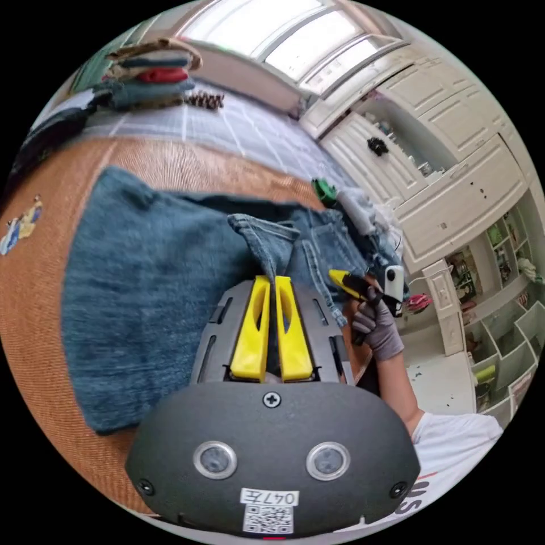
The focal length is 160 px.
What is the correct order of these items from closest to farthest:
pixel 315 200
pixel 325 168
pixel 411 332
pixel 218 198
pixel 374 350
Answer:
pixel 218 198 → pixel 374 350 → pixel 315 200 → pixel 325 168 → pixel 411 332

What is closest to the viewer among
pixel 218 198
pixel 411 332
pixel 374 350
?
pixel 218 198

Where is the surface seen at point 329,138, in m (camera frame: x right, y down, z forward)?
(0.752, -1.867, 1.592)

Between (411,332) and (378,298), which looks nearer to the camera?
(378,298)

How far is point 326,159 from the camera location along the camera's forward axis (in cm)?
148.8

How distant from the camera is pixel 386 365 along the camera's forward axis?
36.5 centimetres

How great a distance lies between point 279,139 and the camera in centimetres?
94.3

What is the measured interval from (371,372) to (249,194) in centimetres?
67.8

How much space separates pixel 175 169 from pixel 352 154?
2076 mm

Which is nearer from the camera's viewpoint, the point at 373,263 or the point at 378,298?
the point at 378,298

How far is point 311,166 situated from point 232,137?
0.709 metres

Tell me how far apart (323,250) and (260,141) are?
75.3 centimetres

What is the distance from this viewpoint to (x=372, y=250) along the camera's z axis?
764mm

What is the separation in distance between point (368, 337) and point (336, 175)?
5.238 ft

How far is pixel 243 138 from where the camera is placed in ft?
2.009

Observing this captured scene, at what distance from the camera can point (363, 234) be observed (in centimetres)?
70.0

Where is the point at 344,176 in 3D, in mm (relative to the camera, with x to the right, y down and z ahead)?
(817, -1164, 1533)

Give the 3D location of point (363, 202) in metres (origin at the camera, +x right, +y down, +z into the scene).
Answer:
(0.538, -0.443, 0.810)

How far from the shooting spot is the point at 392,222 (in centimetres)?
128.2

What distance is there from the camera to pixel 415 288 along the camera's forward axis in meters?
1.262

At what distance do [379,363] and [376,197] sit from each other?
1.757 meters

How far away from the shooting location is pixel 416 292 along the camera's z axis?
4.107 feet

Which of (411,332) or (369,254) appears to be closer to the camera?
(369,254)
